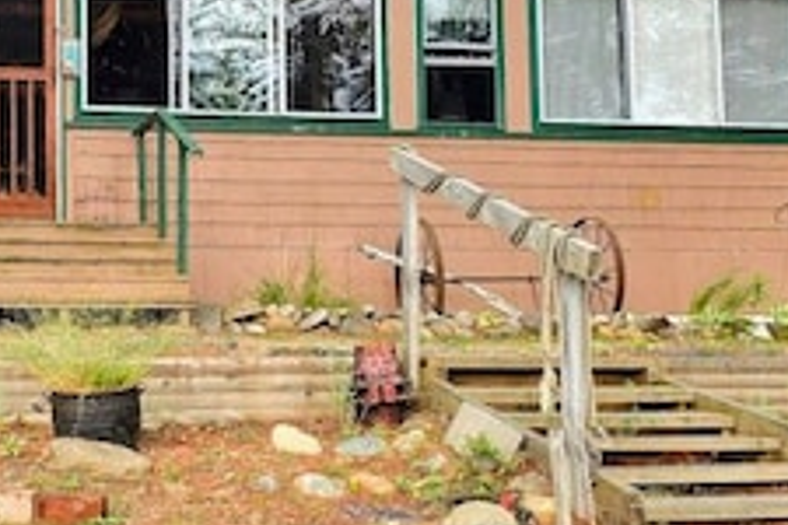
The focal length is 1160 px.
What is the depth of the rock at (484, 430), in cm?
528.5
